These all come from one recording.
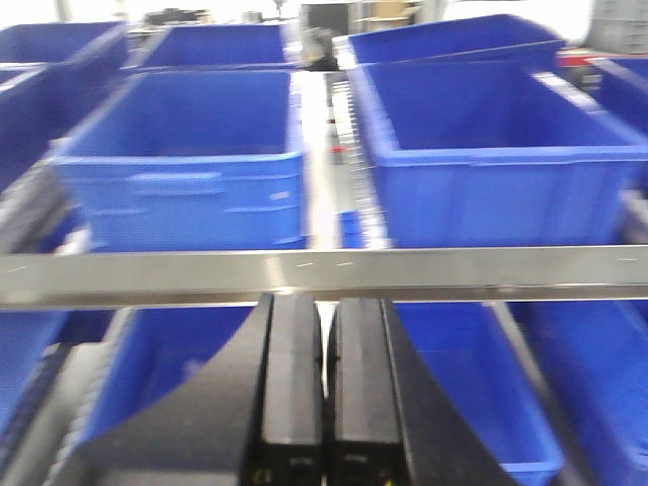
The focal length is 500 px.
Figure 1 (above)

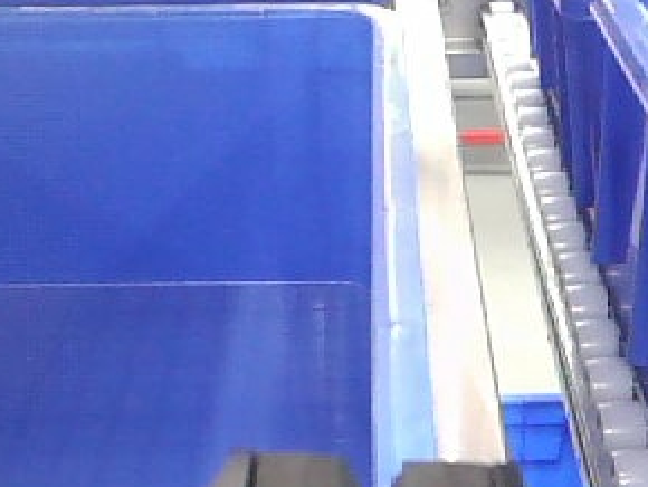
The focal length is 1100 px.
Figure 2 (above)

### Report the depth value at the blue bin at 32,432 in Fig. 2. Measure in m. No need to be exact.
It's 0.53 m away.

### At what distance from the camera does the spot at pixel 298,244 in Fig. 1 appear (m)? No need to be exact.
Roughly 0.72 m from the viewpoint.

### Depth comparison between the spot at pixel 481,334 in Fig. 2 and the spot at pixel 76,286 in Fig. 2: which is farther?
Looks like the spot at pixel 76,286 in Fig. 2.

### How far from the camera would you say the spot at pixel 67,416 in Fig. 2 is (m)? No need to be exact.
About 0.53 m from the camera.

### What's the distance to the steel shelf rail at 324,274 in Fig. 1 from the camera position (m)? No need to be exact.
It's roughly 0.69 m from the lens.

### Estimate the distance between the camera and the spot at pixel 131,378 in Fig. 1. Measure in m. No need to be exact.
Depth: 1.09 m.

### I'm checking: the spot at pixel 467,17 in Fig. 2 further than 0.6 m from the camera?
Yes

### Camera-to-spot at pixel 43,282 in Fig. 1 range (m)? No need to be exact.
Depth: 0.69 m.

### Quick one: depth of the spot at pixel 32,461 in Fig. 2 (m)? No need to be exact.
Estimated at 0.51 m.

